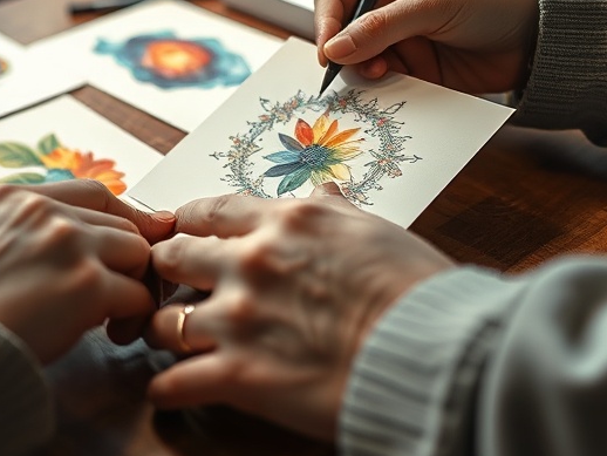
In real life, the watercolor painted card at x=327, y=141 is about 17.6 cm long.
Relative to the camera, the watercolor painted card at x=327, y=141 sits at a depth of 66.9 cm.
